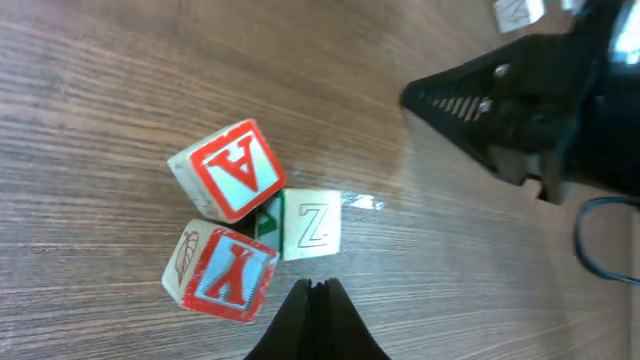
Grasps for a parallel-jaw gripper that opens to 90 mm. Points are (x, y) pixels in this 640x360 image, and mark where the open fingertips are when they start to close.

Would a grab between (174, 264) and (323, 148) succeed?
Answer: No

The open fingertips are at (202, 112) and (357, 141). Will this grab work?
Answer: No

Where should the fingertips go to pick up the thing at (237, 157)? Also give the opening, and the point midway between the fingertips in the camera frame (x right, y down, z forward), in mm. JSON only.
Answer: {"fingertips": [[182, 109], [270, 290]], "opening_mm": 90, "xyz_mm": [-40, 12, 141]}

